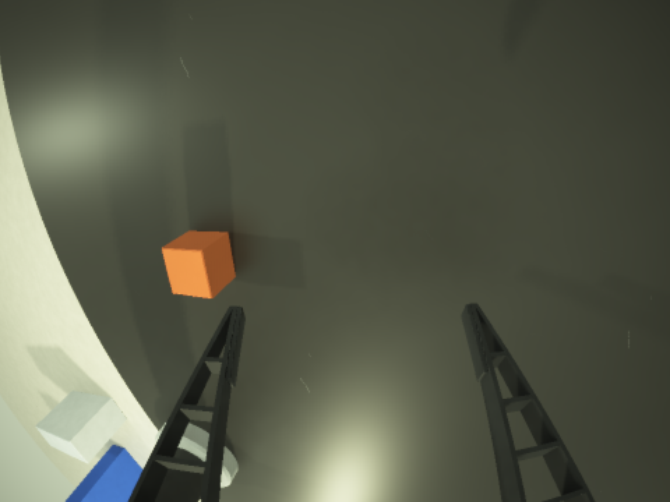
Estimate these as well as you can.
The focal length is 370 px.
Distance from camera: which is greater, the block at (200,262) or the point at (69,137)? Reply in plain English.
the point at (69,137)
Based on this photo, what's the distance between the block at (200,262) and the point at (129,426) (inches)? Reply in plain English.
My estimate is 79.1 in.
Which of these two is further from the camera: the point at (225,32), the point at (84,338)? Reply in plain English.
The point at (84,338), I'd say.
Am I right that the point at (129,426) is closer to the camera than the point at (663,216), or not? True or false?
False.
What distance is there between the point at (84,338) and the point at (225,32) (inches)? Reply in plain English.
approx 68.1 in
